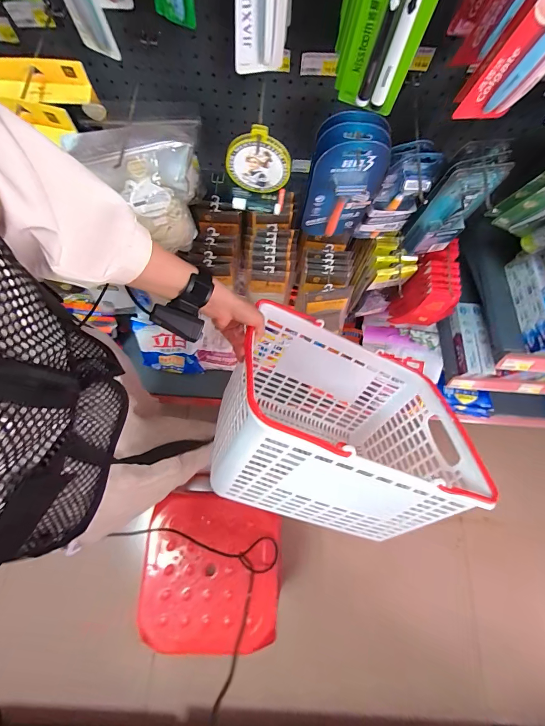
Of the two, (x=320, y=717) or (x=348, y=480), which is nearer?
(x=348, y=480)

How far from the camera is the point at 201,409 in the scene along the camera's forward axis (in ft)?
3.739

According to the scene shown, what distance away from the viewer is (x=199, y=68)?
0.489m

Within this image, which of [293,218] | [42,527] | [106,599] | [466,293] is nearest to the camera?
[42,527]

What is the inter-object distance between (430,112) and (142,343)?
0.923 m

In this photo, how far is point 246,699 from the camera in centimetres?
114.0

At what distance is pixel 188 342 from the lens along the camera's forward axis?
1.074 meters

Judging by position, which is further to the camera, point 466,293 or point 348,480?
point 466,293

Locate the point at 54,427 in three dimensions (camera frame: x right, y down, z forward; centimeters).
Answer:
(-17.4, 4.8, 26.7)

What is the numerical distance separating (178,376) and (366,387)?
66.1 centimetres

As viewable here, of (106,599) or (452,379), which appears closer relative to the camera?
(452,379)

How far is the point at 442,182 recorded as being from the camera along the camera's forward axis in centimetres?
46.7

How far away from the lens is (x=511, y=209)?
1.762 ft

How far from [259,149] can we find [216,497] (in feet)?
2.310

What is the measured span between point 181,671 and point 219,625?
695 millimetres

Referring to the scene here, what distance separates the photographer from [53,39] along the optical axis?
1.494ft

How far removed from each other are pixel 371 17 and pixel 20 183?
35.0 cm

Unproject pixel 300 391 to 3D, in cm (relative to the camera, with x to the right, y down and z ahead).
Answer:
(6.1, 5.3, 75.1)

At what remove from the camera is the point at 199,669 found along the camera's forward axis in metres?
1.198

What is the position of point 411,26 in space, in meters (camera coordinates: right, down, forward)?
(0.130, -0.316, 0.283)

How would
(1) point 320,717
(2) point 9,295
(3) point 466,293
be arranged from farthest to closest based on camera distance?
(1) point 320,717
(3) point 466,293
(2) point 9,295

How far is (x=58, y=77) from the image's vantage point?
15.87 inches

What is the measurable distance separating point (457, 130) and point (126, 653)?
1.816m
